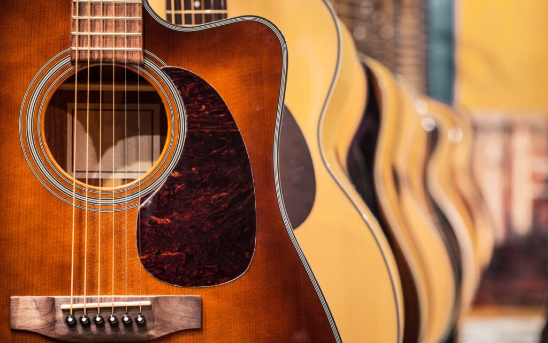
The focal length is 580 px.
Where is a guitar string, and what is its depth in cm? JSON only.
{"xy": [139, 176], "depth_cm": 50.2}
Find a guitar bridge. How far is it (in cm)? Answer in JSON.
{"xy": [110, 328], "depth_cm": 45.8}
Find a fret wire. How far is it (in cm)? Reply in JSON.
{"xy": [105, 49], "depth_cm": 47.3}
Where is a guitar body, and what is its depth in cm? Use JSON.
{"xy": [350, 215], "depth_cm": 49.6}
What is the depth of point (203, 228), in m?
0.473
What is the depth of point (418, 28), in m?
0.512
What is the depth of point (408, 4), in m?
0.513
